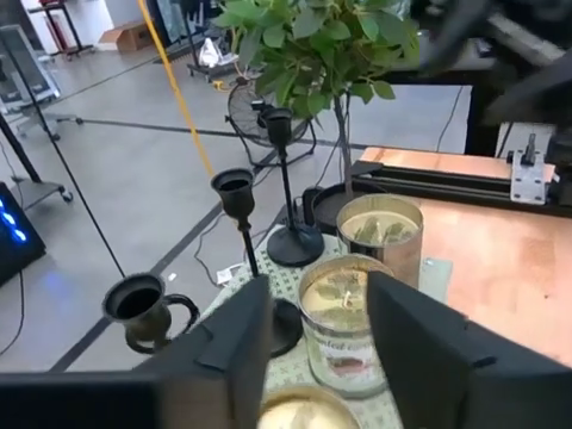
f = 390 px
The tin @ (343, 362), relative to the gripper: left side or right side?
=> right
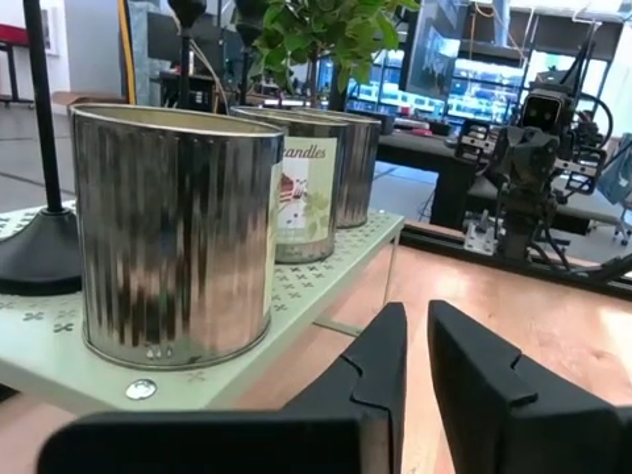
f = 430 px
The printed label @ (307, 179), relative to the gripper: left side or right side?
=> left
